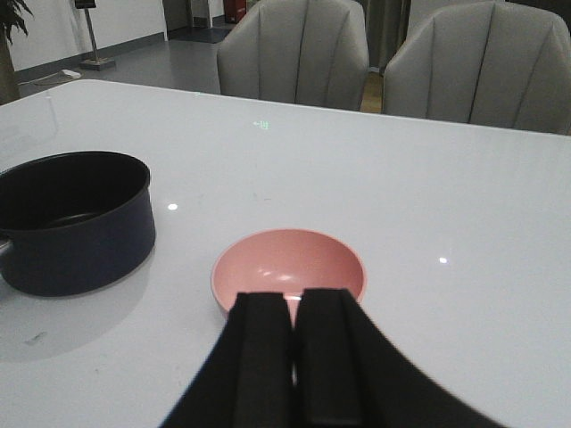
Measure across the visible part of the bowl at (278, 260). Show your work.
Actual size ≈ 13.3 cm
Opposite edges: (211, 274), (365, 274)
Apparent size = 365 − 211 = 154 px
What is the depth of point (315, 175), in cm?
66.3
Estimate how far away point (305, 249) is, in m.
0.435
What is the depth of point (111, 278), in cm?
44.7
